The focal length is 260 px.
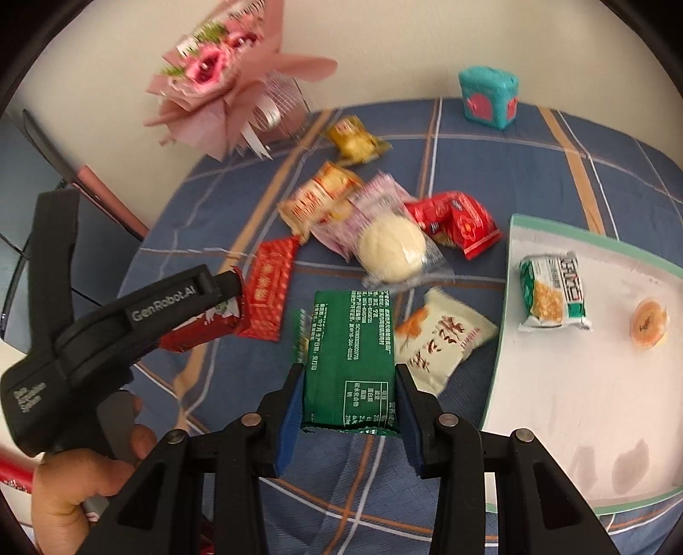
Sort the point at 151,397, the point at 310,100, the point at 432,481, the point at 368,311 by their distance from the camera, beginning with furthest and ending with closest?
the point at 310,100 > the point at 151,397 > the point at 432,481 > the point at 368,311

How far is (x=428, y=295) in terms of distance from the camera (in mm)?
211

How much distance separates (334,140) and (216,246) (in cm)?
22.9

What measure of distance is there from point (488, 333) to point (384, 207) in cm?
13.0

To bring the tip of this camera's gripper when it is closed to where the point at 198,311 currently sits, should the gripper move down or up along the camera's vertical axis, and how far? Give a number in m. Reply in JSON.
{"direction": "up", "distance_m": 0.031}

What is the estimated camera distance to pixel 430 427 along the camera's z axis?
7.3cm

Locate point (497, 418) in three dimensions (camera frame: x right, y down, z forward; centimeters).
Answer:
(11.1, 8.6, 15.5)

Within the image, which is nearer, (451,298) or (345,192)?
(451,298)

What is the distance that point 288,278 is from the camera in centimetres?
26.5

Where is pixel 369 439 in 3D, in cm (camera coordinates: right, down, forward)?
(1.8, 10.7, 18.1)

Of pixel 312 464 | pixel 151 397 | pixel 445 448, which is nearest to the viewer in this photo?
pixel 445 448

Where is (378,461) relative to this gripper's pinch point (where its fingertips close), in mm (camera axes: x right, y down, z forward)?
(24, 85, 41)

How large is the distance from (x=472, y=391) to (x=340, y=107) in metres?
0.552

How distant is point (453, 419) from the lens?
0.240ft

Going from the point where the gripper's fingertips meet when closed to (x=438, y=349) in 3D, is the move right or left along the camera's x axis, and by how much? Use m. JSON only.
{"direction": "right", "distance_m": 0.066}

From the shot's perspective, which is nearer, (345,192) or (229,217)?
(345,192)

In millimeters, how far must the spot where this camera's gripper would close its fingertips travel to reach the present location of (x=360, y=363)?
21

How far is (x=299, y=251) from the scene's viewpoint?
0.943 feet

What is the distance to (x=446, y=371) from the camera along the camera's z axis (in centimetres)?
17.2

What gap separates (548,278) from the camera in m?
0.157

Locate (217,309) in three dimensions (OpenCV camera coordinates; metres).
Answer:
(-0.087, 0.006, 0.163)

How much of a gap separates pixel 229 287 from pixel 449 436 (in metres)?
0.156

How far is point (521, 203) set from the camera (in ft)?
0.723

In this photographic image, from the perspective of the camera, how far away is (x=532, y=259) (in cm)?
17.0

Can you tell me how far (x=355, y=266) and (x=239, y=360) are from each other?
0.503 feet

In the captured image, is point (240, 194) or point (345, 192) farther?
point (240, 194)

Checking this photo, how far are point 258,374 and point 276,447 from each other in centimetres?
18.5
